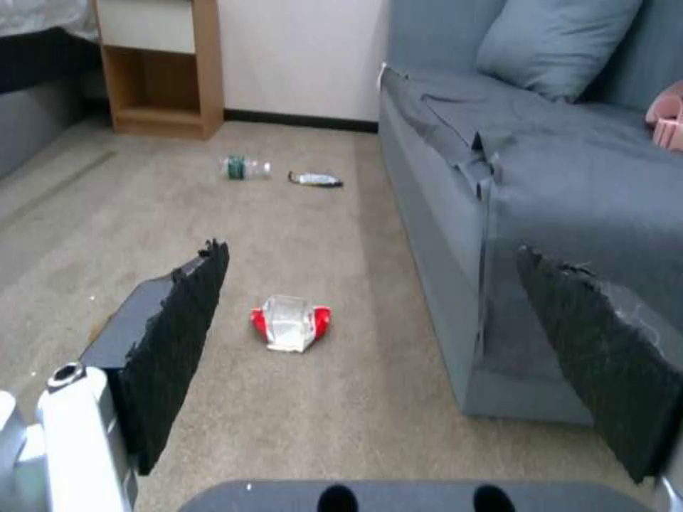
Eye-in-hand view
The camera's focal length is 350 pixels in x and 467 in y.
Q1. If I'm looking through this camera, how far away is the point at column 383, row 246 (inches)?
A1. 39.0 inches.

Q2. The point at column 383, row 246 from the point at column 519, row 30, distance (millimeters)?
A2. 778 millimeters.

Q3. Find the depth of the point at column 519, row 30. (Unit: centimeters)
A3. 118.8 centimeters.

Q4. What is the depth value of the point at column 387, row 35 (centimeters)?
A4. 169.5 centimeters.

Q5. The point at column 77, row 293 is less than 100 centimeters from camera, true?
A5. Yes.

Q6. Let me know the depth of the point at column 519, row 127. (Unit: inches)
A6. 24.3 inches.

